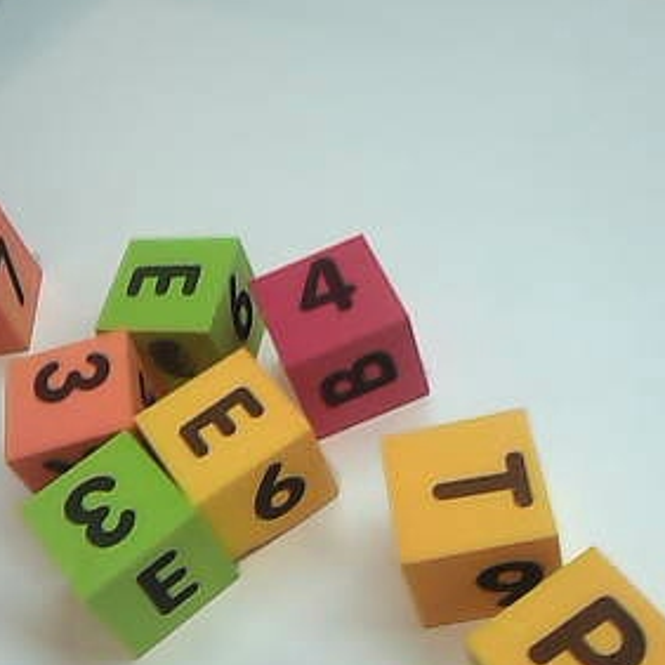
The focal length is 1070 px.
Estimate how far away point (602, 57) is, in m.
0.53
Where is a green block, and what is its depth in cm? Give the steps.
Position in the image: (133, 548)
Edge pixels: (75, 467), (186, 619)
Apparent size = sqrt((186 - 75)^2 + (619 - 467)^2) = 188 px
Physical size: about 6.9 cm
Distance from the camera = focal length * physical size / apparent size = 1070 * 6.9 / 188 = 39.3 cm
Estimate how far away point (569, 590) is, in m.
0.32
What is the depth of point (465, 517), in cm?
34.1
